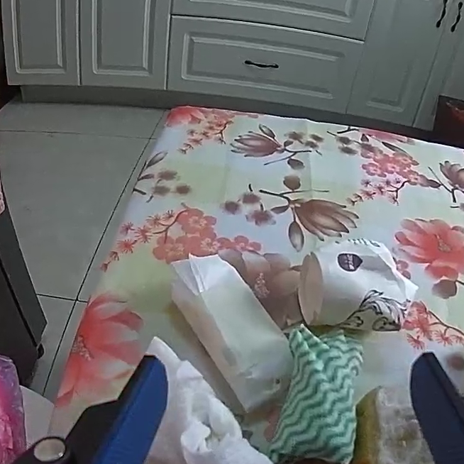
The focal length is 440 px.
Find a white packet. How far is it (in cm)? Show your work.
Pixel: (228, 333)
Edges: (202, 345), (263, 305)
Size in the image = sqrt((263 - 202)**2 + (345 - 305)**2) = 73 px
Real size ~ 4.2 cm
Distance from the camera = focal length * real size / size in the image = 440 * 4.2 / 73 = 25.3 cm
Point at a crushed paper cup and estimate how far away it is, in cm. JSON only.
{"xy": [356, 283], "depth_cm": 24.2}
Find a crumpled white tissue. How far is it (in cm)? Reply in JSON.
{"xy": [207, 425], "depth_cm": 17.8}
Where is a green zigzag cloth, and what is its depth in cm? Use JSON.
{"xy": [321, 396], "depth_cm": 19.8}
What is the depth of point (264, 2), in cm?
141.4
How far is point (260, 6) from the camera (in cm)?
142.5
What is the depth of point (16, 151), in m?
1.379
